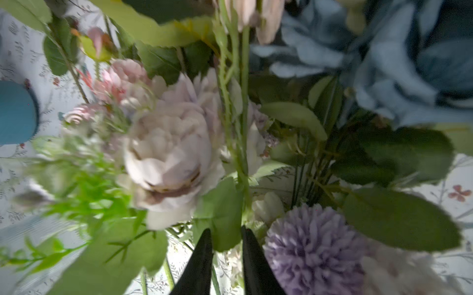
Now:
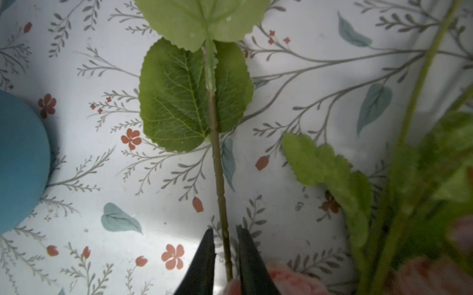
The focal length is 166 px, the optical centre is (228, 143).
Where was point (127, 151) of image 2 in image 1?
[57, 88]
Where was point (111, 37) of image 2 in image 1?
[36, 41]
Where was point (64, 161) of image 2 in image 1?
[40, 103]
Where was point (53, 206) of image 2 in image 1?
[43, 123]
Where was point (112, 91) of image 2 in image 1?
[44, 65]
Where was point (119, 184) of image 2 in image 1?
[59, 102]
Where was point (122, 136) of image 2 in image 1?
[53, 82]
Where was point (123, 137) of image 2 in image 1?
[53, 83]
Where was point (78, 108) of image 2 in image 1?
[37, 78]
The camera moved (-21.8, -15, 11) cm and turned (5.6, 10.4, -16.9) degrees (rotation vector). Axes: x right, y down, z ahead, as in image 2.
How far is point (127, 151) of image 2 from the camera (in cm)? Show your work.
In image 1: (57, 88)
Lens distortion: small
Without the rotation = (57, 88) rotated by (-5.6, -10.4, 16.9) degrees = (20, 35)
Shift in y = 35 - 151 = -116 px
Pixels from centre = 35 - 143 = -108 px
Depth = (focal length · move down - pixels from centre · move ahead) / shift = (166 · (-15) - (-108) · 11) / (-116) = (-2490 - (-1188)) / (-116) = -1302 / (-116) = 11.2 cm
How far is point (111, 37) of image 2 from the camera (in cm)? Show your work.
In image 1: (36, 41)
Lens distortion: small, but non-square pixels can throw off triangulation
Depth by eye ≈ 12.3 cm
